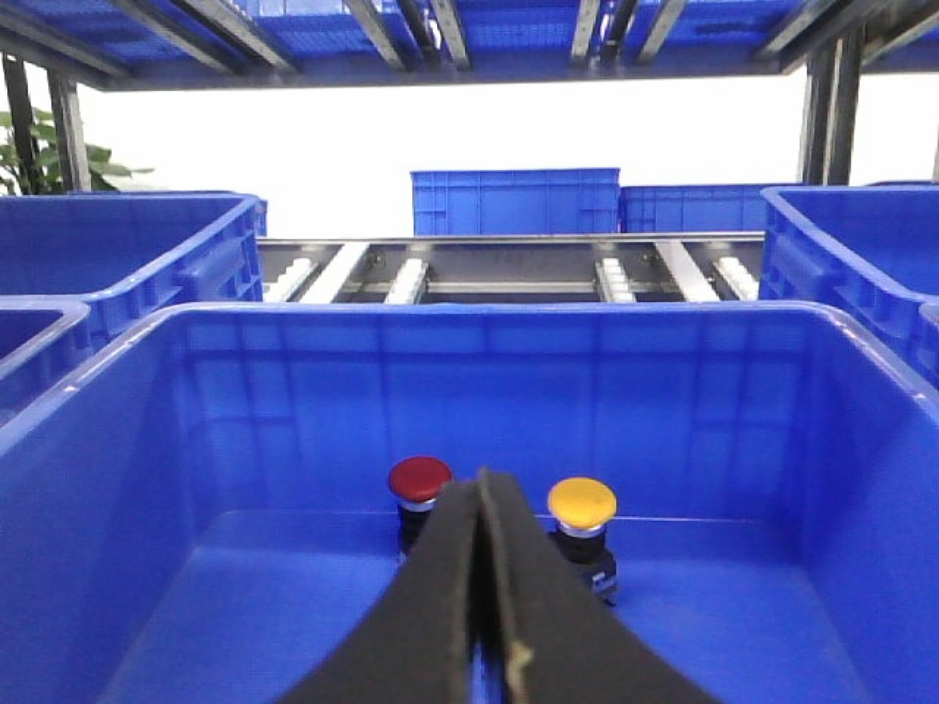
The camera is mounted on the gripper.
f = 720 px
<question>If I'm facing the camera, should I look to my left or right of the red button at (x=415, y=480) to find the yellow mushroom button at (x=581, y=502)?</question>
<answer>left</answer>
<question>After swapping the positions of the yellow mushroom button at (x=581, y=502) and the red button at (x=415, y=480) in an editor, which side of the yellow mushroom button at (x=581, y=502) is the red button at (x=415, y=480) on, right or left?</question>
<answer>right</answer>
